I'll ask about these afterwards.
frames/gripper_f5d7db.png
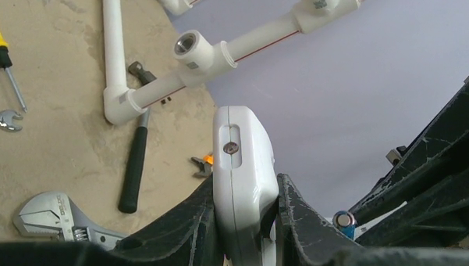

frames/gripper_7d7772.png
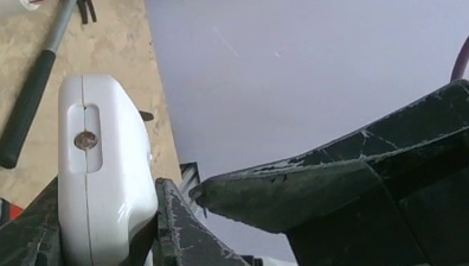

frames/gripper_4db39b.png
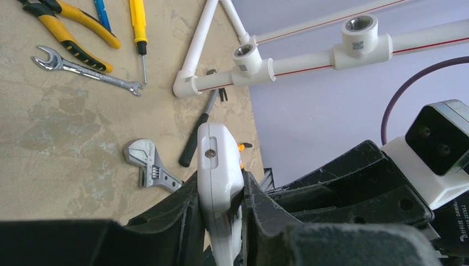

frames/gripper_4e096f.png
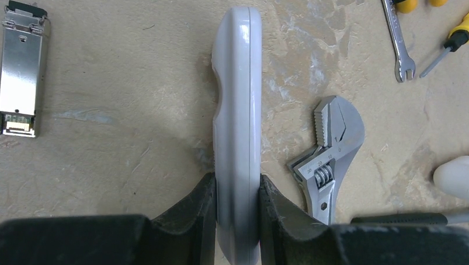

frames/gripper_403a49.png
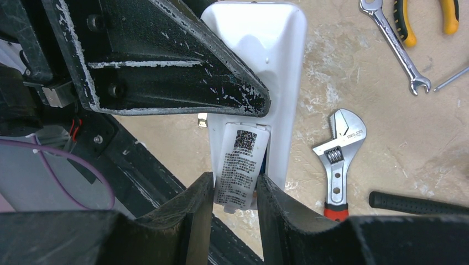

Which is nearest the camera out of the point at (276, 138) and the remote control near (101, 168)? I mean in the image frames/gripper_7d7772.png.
remote control near (101, 168)
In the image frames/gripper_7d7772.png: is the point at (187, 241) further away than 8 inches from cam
no
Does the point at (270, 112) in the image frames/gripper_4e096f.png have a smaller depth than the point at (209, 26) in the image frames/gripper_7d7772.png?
yes
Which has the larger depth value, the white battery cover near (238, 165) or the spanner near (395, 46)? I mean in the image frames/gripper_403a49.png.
spanner
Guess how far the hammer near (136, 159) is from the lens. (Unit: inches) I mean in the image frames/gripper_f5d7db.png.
17.4
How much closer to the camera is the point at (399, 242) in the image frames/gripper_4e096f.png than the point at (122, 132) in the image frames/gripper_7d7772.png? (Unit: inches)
3.2
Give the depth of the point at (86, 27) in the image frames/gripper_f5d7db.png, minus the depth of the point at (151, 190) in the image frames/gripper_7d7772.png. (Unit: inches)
14.8
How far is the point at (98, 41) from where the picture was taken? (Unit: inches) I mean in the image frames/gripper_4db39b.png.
11.9
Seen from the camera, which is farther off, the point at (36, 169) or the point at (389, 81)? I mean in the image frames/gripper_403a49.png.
point at (36, 169)
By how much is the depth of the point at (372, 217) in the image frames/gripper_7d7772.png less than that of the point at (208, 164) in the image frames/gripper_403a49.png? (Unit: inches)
5.2
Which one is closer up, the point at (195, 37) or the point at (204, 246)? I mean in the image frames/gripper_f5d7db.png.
point at (204, 246)
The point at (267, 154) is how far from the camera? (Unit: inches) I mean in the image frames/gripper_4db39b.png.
33.4
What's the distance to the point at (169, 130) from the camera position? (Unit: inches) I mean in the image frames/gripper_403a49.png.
14.4
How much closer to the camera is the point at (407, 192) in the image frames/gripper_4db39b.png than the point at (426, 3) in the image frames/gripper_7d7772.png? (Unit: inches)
22.2
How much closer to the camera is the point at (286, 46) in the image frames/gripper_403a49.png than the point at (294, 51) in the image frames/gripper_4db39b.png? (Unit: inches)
24.8
